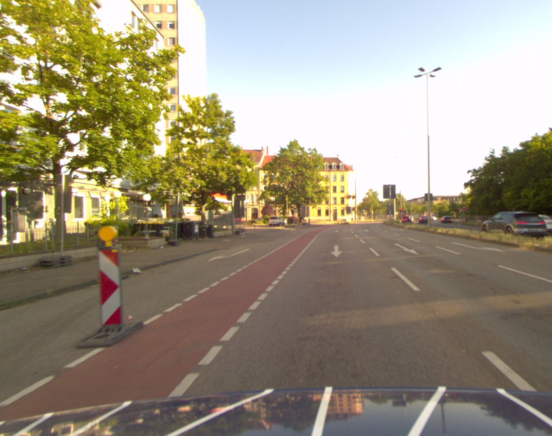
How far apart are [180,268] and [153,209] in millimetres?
20025

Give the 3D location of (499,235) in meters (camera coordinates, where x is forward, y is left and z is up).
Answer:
(15.89, -11.75, -0.92)

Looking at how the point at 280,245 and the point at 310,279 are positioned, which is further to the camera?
the point at 280,245

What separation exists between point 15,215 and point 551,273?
1909 cm

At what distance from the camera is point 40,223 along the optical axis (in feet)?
64.3

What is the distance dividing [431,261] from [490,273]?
2523 mm

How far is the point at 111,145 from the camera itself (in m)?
13.0

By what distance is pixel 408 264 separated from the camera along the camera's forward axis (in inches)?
411

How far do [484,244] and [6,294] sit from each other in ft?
59.5

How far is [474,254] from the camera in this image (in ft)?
39.6

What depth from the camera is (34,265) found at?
11749 mm

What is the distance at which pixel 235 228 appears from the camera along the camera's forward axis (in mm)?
31729

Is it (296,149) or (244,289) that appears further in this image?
(296,149)

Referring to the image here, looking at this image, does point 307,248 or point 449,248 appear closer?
point 449,248

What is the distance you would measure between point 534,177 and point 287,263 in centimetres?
3713

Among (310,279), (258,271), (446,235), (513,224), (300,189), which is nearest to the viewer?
(310,279)

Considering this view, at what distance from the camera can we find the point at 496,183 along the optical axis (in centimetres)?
3988

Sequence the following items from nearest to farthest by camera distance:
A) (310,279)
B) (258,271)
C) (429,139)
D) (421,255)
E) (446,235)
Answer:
(310,279)
(258,271)
(421,255)
(446,235)
(429,139)

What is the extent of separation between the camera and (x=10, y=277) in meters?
10.9

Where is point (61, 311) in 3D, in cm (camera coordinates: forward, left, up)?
(732, 407, -184)

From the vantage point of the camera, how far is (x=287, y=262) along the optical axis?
40.9ft

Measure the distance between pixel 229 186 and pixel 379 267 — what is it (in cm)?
2035

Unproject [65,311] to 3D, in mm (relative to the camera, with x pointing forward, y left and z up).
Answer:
(7344, 4025, -1835)
